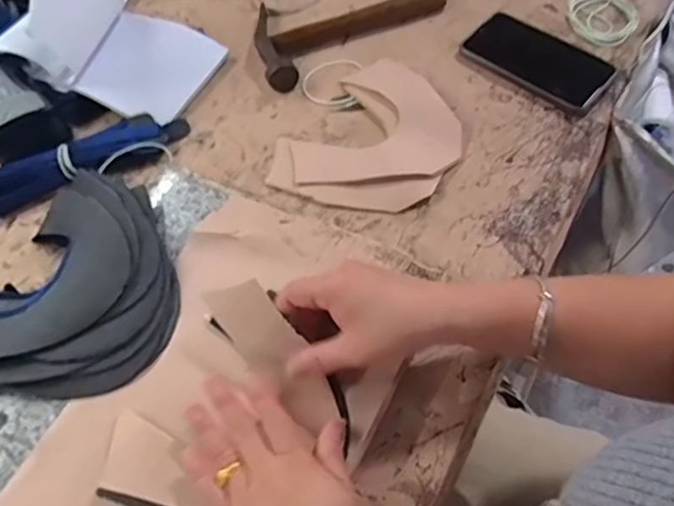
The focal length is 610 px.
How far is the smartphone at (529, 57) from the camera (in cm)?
63.6
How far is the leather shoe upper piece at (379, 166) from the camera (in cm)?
60.2
